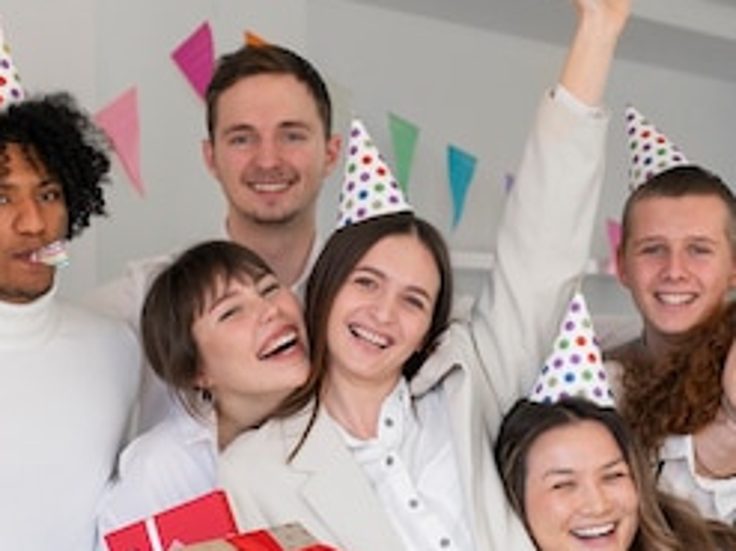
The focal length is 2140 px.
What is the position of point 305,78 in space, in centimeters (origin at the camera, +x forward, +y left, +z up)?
(303, 9, 28)

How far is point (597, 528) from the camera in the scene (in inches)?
98.7

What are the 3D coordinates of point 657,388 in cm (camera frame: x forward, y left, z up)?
(287, -39, -15)

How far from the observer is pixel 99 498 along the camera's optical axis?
269cm

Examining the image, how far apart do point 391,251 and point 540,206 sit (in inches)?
10.0

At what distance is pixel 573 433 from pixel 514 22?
2.91m

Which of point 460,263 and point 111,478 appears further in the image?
point 460,263

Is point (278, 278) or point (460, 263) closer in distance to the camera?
point (278, 278)

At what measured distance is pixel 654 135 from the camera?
337cm

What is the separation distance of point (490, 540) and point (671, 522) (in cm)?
26

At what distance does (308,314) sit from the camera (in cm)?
258

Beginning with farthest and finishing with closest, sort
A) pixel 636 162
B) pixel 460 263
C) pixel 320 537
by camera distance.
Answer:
1. pixel 460 263
2. pixel 636 162
3. pixel 320 537

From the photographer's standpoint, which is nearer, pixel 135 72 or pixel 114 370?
pixel 114 370

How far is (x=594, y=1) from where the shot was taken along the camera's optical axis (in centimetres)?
272

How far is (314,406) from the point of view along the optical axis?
254 centimetres

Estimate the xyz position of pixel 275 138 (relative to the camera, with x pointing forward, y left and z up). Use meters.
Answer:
(2.96, 0.13, 0.19)

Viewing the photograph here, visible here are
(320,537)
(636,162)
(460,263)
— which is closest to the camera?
(320,537)

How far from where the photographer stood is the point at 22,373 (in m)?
2.66

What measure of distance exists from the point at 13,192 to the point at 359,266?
1.50ft

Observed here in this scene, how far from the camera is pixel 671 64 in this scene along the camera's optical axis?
6.18 m

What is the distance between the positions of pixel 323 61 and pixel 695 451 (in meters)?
2.36

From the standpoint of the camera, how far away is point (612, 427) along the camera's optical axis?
8.37 ft

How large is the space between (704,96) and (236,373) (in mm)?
4192
